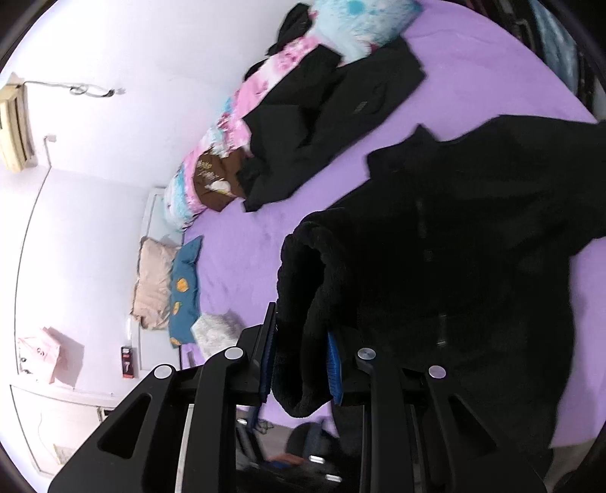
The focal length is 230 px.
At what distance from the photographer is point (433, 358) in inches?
12.72

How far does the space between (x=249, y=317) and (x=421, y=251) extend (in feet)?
2.110

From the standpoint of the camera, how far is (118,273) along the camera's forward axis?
1.358 m

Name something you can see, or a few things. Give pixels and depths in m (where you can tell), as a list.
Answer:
- large black fleece jacket [473, 242]: 0.293 m
- grey folded cloth [219, 330]: 0.767 m
- purple bed [473, 49]

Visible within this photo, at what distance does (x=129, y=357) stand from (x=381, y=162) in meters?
1.770

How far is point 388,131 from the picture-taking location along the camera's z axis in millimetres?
485

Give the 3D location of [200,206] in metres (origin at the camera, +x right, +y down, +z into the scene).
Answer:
(-0.592, -0.289, 1.313)

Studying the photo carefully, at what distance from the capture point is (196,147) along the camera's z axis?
122.1cm

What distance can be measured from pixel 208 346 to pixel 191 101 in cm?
124.1

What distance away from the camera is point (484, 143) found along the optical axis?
26.8 cm

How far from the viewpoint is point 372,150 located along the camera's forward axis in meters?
0.517

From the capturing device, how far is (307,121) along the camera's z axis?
62.4 cm

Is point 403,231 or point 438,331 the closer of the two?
point 438,331

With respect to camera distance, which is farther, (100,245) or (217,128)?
(100,245)

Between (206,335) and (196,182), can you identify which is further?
(196,182)

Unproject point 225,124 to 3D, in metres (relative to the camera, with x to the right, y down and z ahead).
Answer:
(-0.361, -0.634, 0.988)

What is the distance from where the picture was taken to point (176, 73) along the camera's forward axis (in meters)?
0.804

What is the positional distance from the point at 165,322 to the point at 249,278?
98.5 cm
